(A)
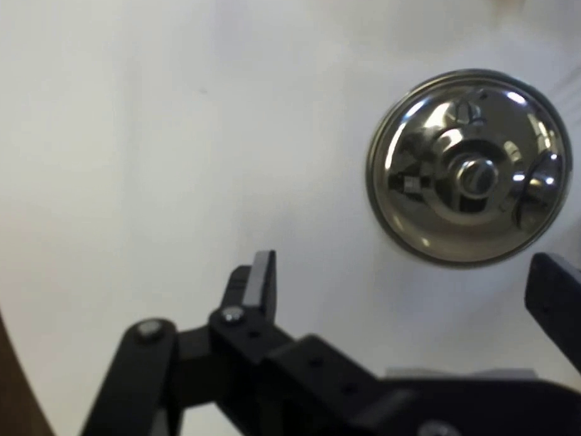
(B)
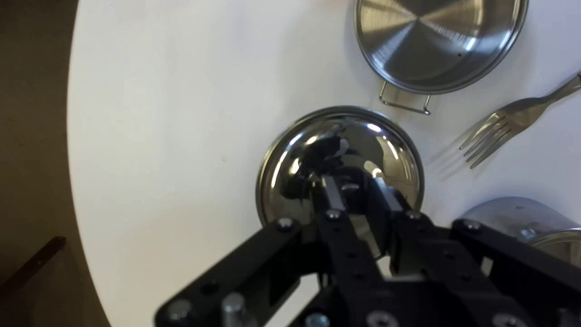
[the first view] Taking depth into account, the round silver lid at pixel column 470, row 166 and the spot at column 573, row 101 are 5.4 centimetres apart.
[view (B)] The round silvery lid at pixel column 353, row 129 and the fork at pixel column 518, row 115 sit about 14.2 centimetres from each other.
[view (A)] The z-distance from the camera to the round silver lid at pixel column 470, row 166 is 21.0 centimetres.
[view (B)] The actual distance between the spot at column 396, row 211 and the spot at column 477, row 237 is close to 3.1 centimetres.
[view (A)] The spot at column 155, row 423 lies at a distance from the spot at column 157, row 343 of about 2.3 centimetres.
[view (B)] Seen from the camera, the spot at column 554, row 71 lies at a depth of 23.7 centimetres.
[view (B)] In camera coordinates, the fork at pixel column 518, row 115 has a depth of 24.3 centimetres.
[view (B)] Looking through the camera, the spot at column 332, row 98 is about 25.2 centimetres away.
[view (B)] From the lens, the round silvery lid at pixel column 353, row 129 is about 18.6 centimetres away.
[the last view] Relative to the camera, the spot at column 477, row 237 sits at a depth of 11.6 centimetres.
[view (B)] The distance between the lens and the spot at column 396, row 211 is 13.6 centimetres.
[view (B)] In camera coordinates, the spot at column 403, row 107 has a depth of 24.9 centimetres.
